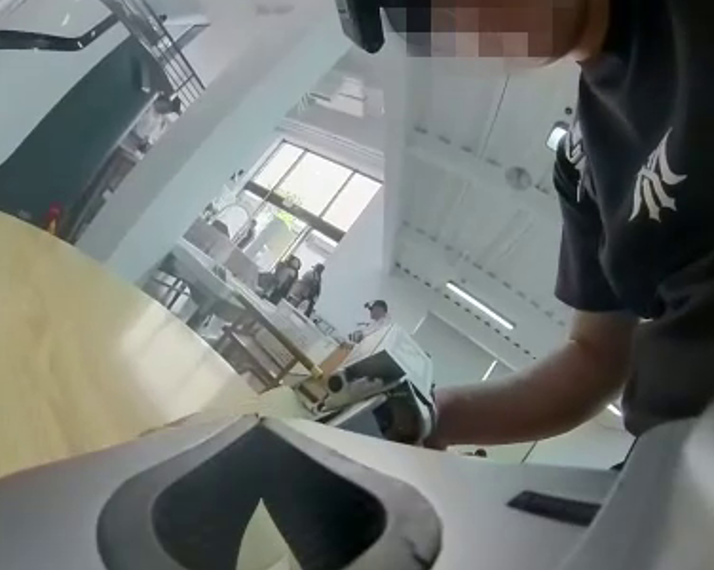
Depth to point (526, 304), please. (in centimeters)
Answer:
376.7 cm.
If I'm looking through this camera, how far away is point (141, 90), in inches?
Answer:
28.3 in.
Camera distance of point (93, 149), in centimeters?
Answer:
68.8 cm.
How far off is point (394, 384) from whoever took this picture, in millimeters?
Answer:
259 mm.
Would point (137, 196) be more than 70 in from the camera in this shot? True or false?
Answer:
False.
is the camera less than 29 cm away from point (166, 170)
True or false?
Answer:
False.
